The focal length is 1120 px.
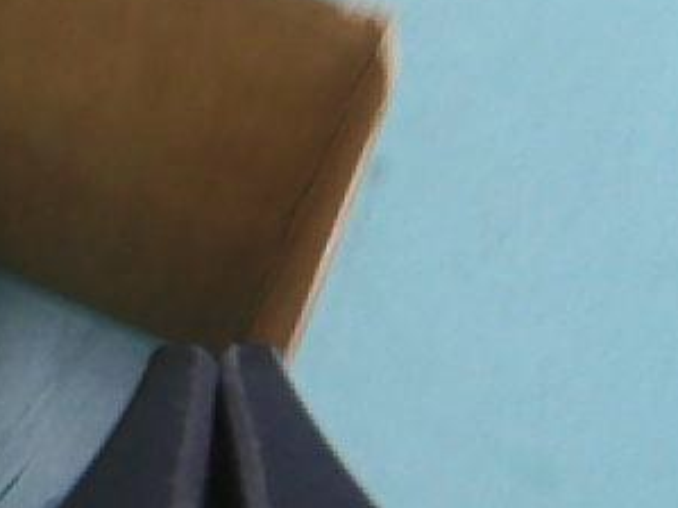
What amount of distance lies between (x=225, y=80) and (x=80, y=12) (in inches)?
1.28

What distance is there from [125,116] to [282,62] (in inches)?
1.99

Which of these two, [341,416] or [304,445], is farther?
[341,416]

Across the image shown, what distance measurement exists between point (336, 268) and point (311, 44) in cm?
17.5

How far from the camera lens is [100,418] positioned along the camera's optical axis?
0.343 meters

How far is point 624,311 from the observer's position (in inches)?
15.51

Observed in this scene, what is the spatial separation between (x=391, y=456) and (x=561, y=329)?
73 millimetres

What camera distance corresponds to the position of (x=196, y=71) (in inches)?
8.74

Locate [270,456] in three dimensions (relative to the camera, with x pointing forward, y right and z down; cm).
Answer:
(9.6, -0.6, 1.7)

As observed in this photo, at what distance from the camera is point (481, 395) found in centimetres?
37.4

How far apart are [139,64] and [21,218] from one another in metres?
0.100

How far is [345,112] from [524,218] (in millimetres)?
189

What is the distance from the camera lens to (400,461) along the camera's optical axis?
362mm

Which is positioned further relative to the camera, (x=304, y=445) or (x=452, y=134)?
(x=452, y=134)

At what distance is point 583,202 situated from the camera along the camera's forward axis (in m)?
0.402

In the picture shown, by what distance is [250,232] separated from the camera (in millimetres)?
272

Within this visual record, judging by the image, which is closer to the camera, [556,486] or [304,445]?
[304,445]

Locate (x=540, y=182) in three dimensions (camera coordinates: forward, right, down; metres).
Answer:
(0.400, 0.069, -0.025)

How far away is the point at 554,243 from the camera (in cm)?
39.5

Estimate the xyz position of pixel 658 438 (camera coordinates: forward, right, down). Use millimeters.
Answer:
(385, 101, 58)

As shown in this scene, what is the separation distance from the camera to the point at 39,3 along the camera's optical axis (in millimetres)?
219
